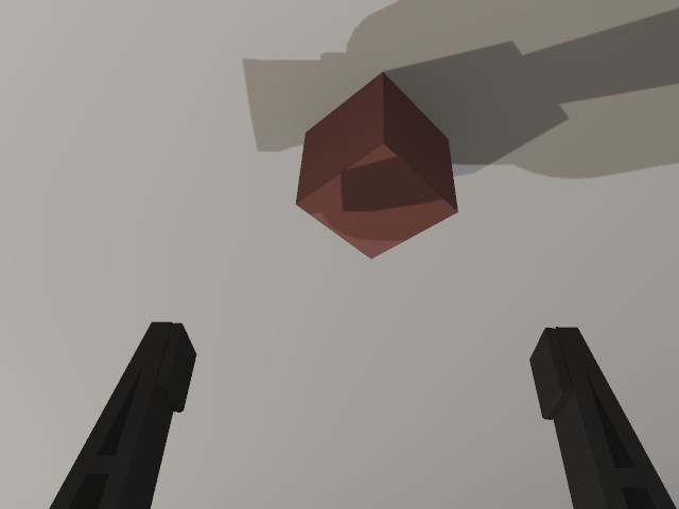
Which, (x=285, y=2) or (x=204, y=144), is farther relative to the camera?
(x=204, y=144)

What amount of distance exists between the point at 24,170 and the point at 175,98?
0.204 feet

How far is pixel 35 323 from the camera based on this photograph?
0.799 ft

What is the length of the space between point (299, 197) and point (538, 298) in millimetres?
121

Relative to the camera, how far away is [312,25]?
0.128 metres

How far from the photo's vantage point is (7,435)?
360mm

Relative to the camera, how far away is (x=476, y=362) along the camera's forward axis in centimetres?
25.3

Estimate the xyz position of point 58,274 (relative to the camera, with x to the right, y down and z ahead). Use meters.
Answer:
(-0.112, 0.008, 0.212)

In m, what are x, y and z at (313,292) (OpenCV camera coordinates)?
(-0.010, 0.015, 0.214)

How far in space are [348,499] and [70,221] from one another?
0.353m

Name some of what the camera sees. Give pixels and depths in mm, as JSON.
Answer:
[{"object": "cube", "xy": [377, 170], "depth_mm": 124}]

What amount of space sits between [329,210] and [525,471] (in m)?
0.314

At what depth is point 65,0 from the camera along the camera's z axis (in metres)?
0.126

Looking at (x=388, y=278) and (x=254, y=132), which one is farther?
(x=388, y=278)

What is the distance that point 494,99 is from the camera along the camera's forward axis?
0.464 ft

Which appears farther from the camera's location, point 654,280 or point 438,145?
point 654,280

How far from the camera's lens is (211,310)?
0.228 m

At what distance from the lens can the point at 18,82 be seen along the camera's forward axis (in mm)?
144
